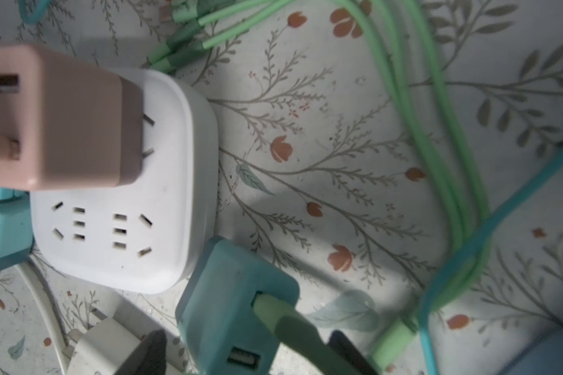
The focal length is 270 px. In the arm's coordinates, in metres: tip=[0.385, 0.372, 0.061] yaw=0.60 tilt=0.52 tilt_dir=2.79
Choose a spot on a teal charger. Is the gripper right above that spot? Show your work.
Teal charger: at (232, 345)
Where the gripper would land: (244, 344)
Offset right in the image ≈ -0.005 m
Offset up in the image ≈ 0.000 m
Image right, in the arm's axes = (cos(yaw), sin(yaw)) = (cos(0.60), sin(0.60)) = (0.825, 0.565)
Image up, in the arm's axes = (-sin(yaw), cos(yaw)) = (-0.565, 0.825)
Move = offset right × image right + offset up × image up = -0.005 × (0.825, 0.565) + 0.000 × (-0.565, 0.825) = (-0.004, -0.003) m
Goal = tip + move = (0.385, 0.372) + (-0.004, -0.003) = (0.381, 0.369) m
Distance to move = √((-0.004)² + (-0.003)²) = 0.005 m
Lined up (within 0.02 m)? 0.005 < 0.02, so yes
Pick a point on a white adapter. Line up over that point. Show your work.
White adapter: at (126, 237)
Where the gripper would land: (244, 344)
Offset right in the image ≈ -0.065 m
Offset up in the image ≈ 0.027 m
Image right, in the arm's axes = (cos(yaw), sin(yaw)) = (cos(0.60), sin(0.60)) = (0.825, 0.565)
Image up, in the arm's axes = (-sin(yaw), cos(yaw)) = (-0.565, 0.825)
Move = offset right × image right + offset up × image up = -0.065 × (0.825, 0.565) + 0.027 × (-0.565, 0.825) = (-0.069, -0.014) m
Goal = tip + move = (0.385, 0.372) + (-0.069, -0.014) = (0.316, 0.358) m
Distance to move = √((-0.069)² + (-0.014)²) = 0.070 m
Already lined up (within 0.02 m)? 0.070 ≥ 0.02, so no
